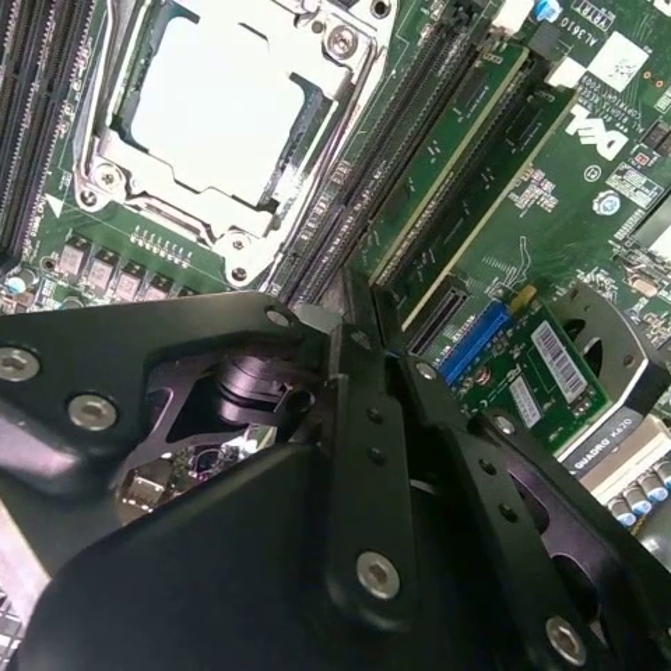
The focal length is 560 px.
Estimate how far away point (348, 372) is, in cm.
11.2
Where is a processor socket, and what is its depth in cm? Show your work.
Pixel: (214, 140)
Edge pixels: (122, 44), (335, 155)
Size in the image = sqrt((335 - 122)**2 + (155 - 44)**2) = 240 px
Actual size ~ 6.9 cm
Depth = focal length * actual size / size in the image = 560 * 6.9 / 240 = 16.1 cm
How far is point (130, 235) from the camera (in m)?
0.191
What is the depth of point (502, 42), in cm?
14.5
